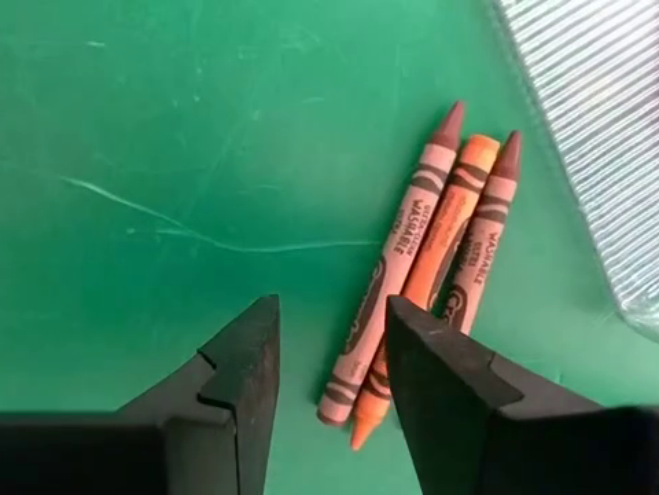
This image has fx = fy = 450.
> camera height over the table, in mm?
115 mm
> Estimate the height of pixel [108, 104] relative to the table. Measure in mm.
0 mm
